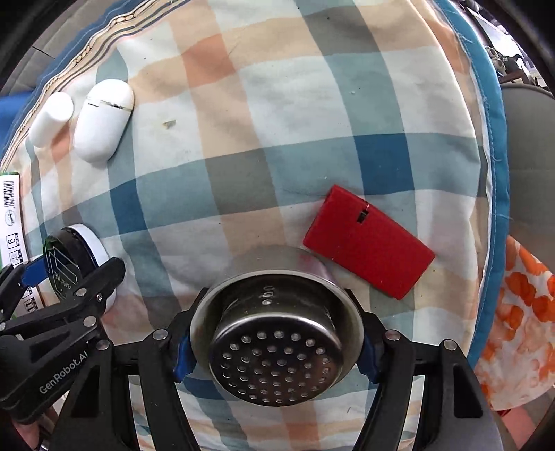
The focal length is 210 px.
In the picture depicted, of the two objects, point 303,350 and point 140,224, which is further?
point 140,224

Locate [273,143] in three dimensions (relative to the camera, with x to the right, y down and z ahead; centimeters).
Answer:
(-0.1, -4.9, 10.5)

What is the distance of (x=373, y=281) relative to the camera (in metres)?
0.114

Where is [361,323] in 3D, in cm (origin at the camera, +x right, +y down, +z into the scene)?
(3.5, 3.6, 7.8)

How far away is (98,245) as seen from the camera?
12.8cm

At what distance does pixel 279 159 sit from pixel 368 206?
0.174 ft

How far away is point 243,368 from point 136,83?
0.181 metres

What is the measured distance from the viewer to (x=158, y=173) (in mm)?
114

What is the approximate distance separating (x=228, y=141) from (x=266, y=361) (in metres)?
0.107

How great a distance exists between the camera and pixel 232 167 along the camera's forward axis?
11.0 centimetres

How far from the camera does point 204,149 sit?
10.9 cm

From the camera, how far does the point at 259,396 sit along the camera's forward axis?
7.4cm

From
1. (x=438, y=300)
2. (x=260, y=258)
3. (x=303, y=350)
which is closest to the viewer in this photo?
(x=303, y=350)

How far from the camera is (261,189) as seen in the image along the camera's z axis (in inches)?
4.40

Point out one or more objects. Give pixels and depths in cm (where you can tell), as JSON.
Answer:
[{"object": "steel perforated strainer cup", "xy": [278, 340], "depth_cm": 6.7}, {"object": "red flat box", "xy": [368, 243], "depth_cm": 10.9}, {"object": "orange-patterned fabric", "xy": [520, 312]}]

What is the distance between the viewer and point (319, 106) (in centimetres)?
9.7

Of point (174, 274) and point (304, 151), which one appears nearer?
point (304, 151)

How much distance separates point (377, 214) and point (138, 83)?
0.178m
